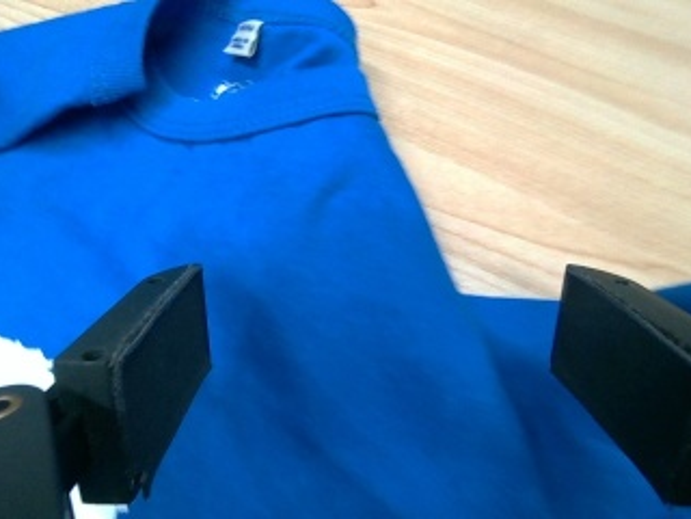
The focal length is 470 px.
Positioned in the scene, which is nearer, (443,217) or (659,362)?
(659,362)

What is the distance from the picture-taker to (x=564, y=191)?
0.140 metres

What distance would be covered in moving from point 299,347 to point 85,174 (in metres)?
0.081

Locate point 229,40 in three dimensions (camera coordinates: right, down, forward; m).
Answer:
(-0.038, -0.072, 0.154)

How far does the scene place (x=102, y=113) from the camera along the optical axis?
14.0 centimetres

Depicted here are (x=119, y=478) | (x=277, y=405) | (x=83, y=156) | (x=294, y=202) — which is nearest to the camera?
(x=119, y=478)

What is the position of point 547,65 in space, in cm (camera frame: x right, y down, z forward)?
(7.3, -7.0, 16.9)

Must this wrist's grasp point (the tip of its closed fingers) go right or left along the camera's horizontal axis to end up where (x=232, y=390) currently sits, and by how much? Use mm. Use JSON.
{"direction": "left", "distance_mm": 29}

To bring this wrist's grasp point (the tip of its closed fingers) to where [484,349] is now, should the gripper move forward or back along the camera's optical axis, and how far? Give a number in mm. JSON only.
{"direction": "back", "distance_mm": 24}

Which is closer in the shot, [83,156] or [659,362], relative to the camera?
[659,362]

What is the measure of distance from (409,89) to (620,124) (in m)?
0.070

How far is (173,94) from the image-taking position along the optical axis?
0.465 ft

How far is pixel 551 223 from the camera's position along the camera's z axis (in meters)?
0.134

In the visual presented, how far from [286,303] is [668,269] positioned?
104 mm

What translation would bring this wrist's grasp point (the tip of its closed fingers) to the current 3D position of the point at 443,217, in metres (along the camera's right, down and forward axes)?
(0.020, -0.019, 0.022)

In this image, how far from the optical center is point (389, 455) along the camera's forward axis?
0.081 m

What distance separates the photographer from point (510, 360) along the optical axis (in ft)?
0.290

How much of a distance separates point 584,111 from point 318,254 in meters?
0.114

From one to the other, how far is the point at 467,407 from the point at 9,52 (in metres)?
0.177

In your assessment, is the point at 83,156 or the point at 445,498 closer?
the point at 445,498

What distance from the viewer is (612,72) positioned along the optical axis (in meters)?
0.167

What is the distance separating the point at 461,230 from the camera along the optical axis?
0.132m

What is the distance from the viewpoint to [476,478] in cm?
7.7

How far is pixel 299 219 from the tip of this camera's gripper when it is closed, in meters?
0.025

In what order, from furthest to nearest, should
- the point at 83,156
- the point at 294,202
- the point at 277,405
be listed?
the point at 83,156
the point at 294,202
the point at 277,405

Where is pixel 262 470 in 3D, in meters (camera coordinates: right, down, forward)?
(-0.015, 0.037, 0.083)

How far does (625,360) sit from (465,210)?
0.071 metres
